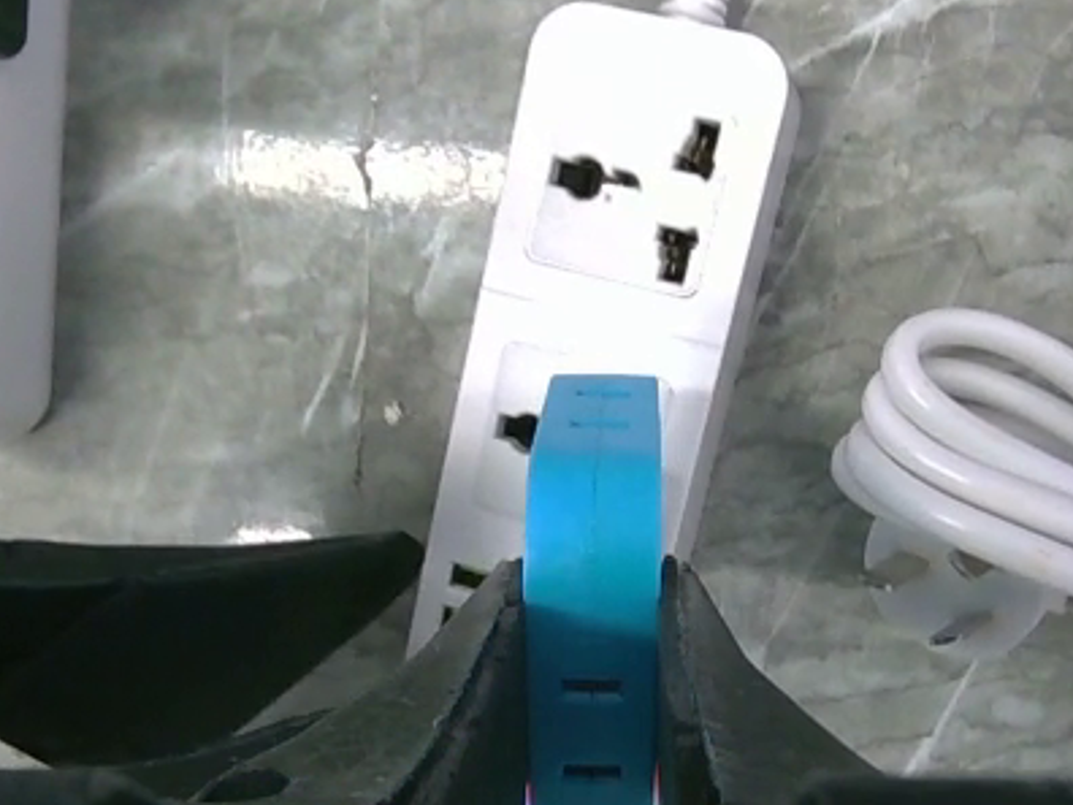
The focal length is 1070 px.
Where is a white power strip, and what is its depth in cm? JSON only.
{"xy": [657, 126], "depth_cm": 19.3}
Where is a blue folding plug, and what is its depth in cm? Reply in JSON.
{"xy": [592, 573], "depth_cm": 12.9}
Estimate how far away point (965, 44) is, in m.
0.21
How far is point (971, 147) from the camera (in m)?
0.21
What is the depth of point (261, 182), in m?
0.24
